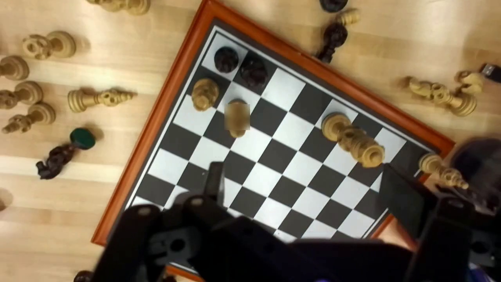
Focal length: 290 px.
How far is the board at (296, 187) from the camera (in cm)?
40.5
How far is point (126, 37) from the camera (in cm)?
33.7
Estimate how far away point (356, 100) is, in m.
0.357
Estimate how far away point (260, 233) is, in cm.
9.0
